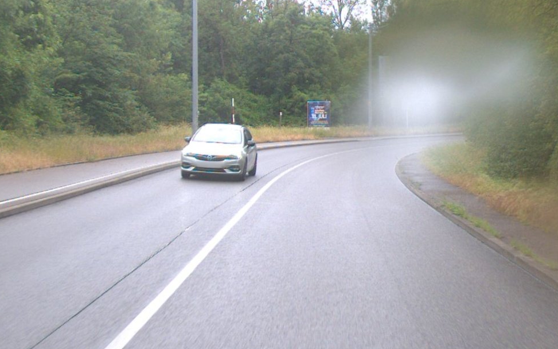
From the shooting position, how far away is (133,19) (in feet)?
170

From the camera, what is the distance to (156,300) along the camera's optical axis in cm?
848

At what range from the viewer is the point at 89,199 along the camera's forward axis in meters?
18.3

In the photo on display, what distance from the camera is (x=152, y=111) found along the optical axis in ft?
168

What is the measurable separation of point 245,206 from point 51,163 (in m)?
11.0

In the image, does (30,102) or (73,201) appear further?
(30,102)

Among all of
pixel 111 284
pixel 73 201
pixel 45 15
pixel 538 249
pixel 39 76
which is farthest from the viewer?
pixel 39 76

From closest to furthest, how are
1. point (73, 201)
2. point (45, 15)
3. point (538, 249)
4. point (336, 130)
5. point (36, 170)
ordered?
point (538, 249) → point (73, 201) → point (36, 170) → point (45, 15) → point (336, 130)

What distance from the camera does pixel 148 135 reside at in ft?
139

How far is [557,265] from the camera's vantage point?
1029 cm

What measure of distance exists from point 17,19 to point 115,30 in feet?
41.8

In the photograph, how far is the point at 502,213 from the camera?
55.8ft

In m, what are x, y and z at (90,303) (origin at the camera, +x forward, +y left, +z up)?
(8.34, 1.64, -1.07)

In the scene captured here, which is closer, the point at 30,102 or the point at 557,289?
the point at 557,289

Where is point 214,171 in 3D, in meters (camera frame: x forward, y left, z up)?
(25.71, 1.77, 0.09)

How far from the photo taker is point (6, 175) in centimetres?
2304

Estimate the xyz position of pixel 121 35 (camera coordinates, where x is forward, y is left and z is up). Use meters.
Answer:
(50.75, 8.50, 7.19)

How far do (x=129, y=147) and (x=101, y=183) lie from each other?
54.3ft

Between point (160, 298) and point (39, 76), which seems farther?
point (39, 76)

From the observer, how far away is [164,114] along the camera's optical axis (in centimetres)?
5242

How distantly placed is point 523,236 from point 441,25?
46.6 ft

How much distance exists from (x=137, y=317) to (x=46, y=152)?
2099 cm

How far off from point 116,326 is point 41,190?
11.9 meters
